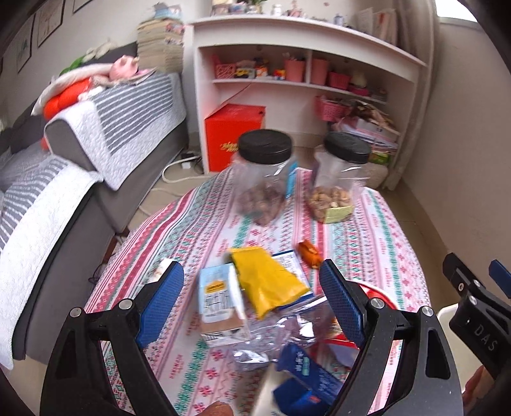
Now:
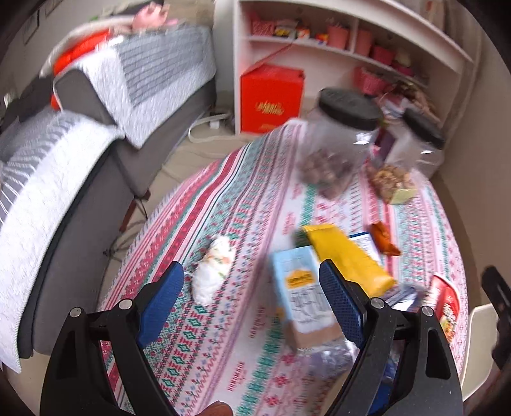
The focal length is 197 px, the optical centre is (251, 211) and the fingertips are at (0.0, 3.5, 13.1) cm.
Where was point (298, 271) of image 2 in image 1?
[216, 281]
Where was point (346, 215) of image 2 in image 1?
[276, 237]
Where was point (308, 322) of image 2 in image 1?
[211, 316]
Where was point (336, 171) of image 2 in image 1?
[269, 200]
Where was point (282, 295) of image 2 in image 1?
[200, 298]
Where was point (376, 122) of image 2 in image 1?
[288, 153]
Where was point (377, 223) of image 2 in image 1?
[303, 241]
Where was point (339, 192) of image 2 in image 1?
[269, 219]
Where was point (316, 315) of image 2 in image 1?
[219, 311]
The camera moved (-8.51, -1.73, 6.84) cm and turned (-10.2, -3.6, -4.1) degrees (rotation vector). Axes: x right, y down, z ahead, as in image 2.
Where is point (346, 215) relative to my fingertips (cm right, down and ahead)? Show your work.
In image 1: (276, 237)
Lens distortion: too large to triangulate
Depth ~ 29.4 cm
Right of the camera ~ 15.4 cm
Down from the camera ~ 0.6 cm
Offset = (right, down, depth) - fingertips = (15.4, 0.6, 29.4) - (0.0, 3.5, 13.1) = (15.4, -2.9, 16.3) cm
Is that point where the fingertips would close? no
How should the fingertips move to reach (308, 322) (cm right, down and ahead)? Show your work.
In image 1: (211, 316)
Lens distortion: too large to triangulate
Depth ~ 14.2 cm
Right of the camera ~ 4.7 cm
Down from the camera ~ 9.3 cm
Offset = (right, down, depth) - fingertips = (4.7, 9.3, 14.2) - (0.0, 3.5, 13.1) = (4.7, 5.8, 1.1) cm
Is that point where the fingertips would close? no
